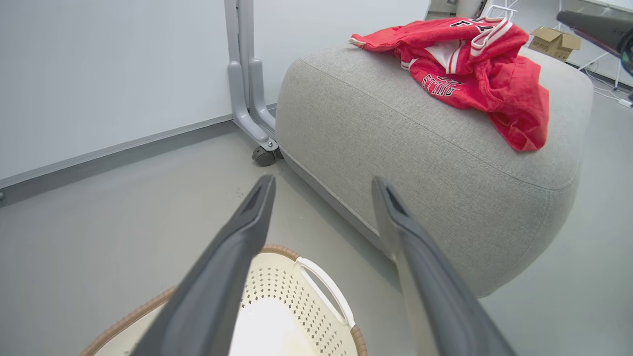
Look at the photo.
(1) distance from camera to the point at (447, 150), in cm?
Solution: around 33.0 cm
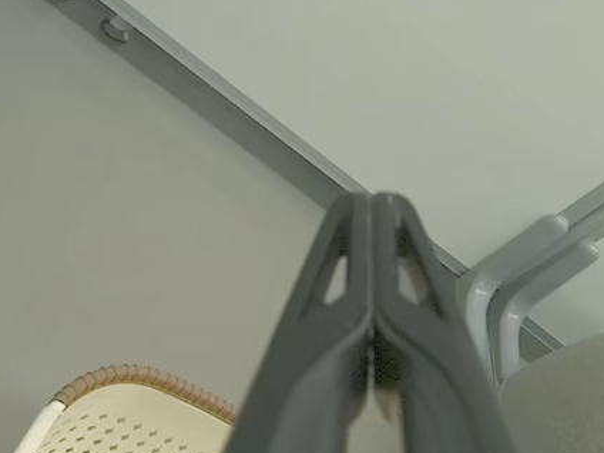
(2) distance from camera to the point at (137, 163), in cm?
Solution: around 80.1 cm
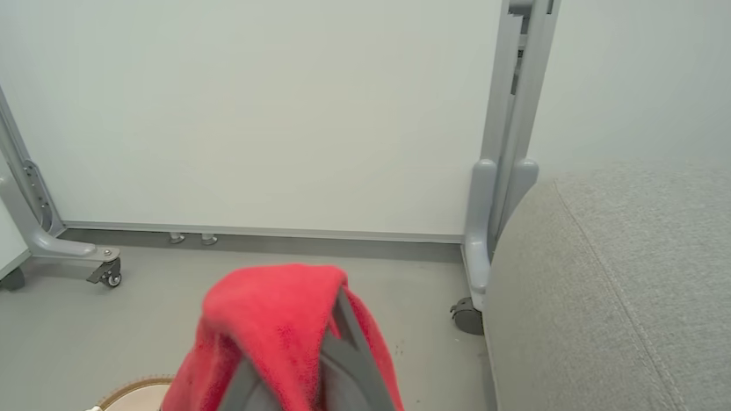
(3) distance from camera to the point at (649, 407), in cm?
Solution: around 27.5 cm
